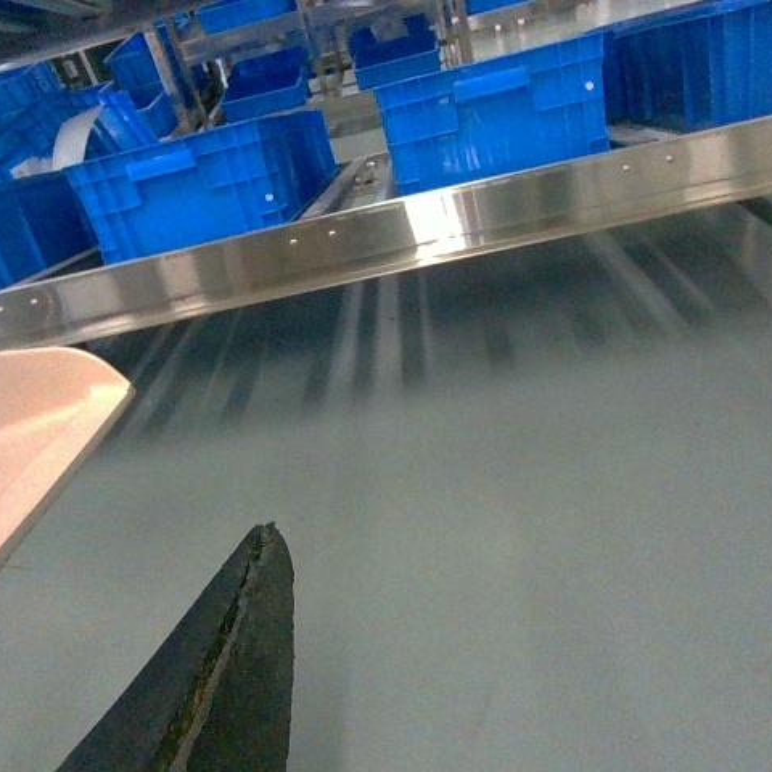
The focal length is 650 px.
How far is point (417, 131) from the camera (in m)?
0.951
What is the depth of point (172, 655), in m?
0.073
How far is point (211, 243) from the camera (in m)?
0.929
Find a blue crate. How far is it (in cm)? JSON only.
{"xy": [518, 111], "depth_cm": 94.2}
